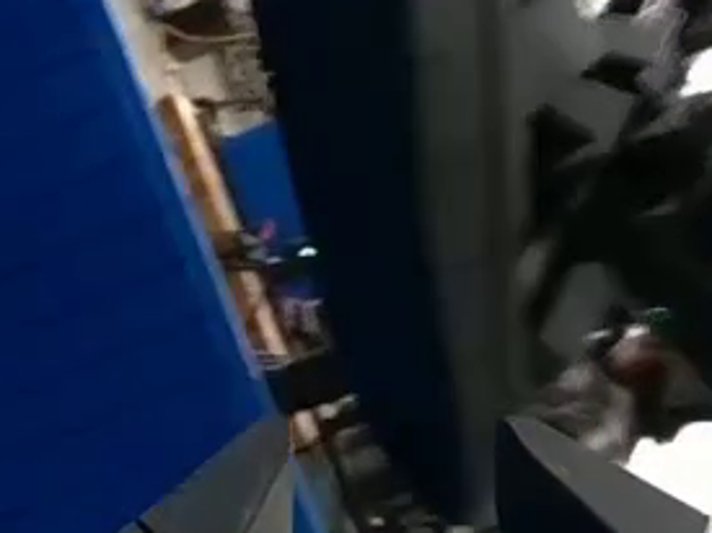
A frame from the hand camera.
> How much distance separates the camera from pixel x=112, y=55?
approximately 45.6 cm
> How much distance separates the camera from pixel x=148, y=417?
approximately 47.9 cm
> How much distance separates the camera from pixel x=156, y=252?
approximately 47.0 cm
